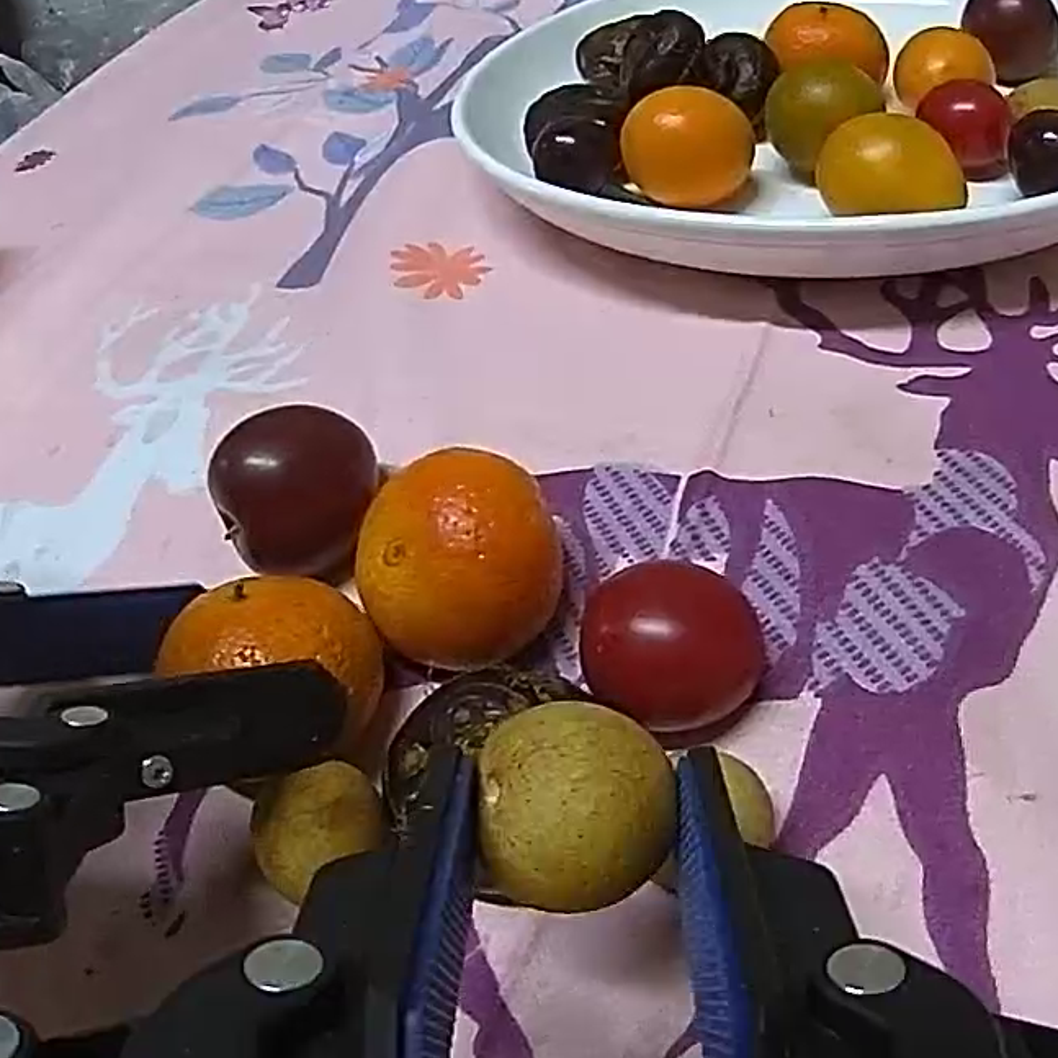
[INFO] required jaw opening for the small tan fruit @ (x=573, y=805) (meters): 0.022
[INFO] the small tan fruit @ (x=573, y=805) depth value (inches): 4.3
